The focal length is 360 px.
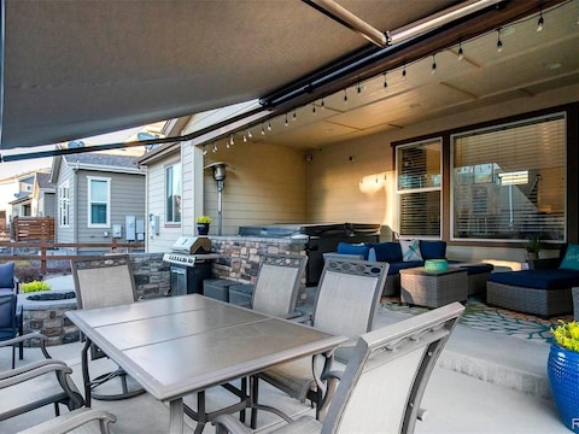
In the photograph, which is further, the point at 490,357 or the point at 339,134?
the point at 339,134

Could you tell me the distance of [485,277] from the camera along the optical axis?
19.6 feet

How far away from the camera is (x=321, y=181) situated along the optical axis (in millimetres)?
9128

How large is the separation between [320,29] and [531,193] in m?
5.69

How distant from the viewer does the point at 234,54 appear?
2.32 meters

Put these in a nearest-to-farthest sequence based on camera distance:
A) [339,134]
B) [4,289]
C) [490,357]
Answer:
[490,357] < [4,289] < [339,134]

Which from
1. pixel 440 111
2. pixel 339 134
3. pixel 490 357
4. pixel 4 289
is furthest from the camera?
pixel 339 134

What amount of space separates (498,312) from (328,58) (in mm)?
3865

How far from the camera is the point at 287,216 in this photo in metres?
8.78

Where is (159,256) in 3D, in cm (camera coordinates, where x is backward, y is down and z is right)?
(-635, 71, -235)

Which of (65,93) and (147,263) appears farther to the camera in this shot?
(147,263)

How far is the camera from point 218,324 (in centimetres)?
230

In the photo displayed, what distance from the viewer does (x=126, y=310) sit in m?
2.65

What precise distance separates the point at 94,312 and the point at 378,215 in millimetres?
6551

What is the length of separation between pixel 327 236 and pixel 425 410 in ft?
14.8

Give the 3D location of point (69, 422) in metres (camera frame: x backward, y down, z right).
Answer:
(-1.29, 0.77, -0.82)

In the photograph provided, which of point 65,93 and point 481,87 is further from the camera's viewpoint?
point 481,87

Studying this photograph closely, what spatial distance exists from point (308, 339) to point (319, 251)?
4627 mm

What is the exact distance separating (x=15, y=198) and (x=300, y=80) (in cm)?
2871

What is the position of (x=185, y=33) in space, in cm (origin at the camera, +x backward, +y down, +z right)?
(-192, -100, -57)

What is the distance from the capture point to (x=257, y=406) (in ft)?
7.88

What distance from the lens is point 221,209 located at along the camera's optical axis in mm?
7269

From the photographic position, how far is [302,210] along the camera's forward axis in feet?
30.2
